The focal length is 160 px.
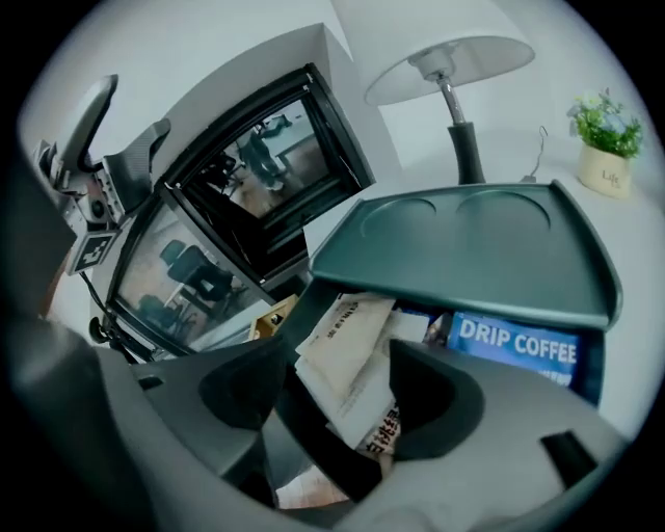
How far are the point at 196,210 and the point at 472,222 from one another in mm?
994

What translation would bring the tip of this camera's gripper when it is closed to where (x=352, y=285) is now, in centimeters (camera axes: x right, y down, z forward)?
(2.2, -3.5, 2.3)

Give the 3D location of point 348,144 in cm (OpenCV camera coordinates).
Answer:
(6.8, -57.3, 64.8)

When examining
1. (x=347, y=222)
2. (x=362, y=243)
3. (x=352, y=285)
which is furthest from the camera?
(x=347, y=222)

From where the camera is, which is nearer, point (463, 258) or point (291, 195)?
point (463, 258)

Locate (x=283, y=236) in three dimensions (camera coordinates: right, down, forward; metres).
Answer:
(-0.414, -0.217, 1.213)

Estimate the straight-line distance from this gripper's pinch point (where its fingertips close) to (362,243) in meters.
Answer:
0.094

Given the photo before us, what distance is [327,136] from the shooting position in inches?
28.35

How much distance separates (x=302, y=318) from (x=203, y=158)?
0.871 metres

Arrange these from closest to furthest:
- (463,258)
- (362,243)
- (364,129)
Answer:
1. (463,258)
2. (362,243)
3. (364,129)

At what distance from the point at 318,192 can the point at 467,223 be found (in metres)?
1.321

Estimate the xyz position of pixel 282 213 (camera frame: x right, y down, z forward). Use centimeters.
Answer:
(-46.4, -44.2, 131.1)

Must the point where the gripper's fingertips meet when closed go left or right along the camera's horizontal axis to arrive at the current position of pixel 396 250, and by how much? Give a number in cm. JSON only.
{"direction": "right", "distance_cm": 5.9}

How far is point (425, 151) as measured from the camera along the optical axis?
468 millimetres

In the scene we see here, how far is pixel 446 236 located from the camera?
107mm

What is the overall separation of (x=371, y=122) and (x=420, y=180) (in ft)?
1.104

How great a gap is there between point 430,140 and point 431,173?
10.28 inches

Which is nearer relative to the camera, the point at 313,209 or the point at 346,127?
the point at 346,127

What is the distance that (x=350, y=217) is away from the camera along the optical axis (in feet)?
0.655

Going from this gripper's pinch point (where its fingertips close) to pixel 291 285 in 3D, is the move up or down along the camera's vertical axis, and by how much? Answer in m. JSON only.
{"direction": "down", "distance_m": 0.093}

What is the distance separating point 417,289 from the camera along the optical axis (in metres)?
0.093

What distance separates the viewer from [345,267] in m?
0.142

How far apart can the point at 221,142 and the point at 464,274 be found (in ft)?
3.033

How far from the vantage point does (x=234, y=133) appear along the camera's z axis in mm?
511

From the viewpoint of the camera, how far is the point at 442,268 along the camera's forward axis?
9.2 cm

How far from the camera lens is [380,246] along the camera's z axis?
13.8 centimetres

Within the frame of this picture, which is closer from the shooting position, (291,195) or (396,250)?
(396,250)
